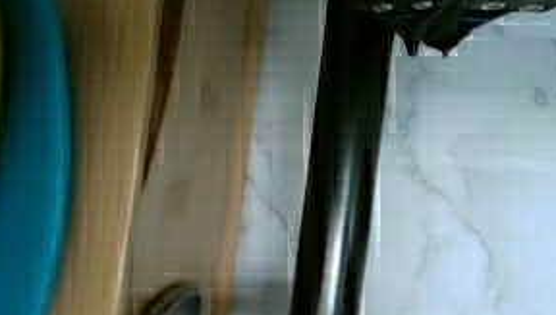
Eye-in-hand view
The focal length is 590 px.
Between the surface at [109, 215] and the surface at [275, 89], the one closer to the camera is the surface at [109, 215].
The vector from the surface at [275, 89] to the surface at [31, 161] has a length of 0.15 metres.
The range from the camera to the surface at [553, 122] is 0.25 metres.
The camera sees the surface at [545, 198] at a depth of 0.25 metres.
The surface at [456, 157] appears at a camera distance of 0.25 metres.
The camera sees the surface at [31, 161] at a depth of 0.13 metres.
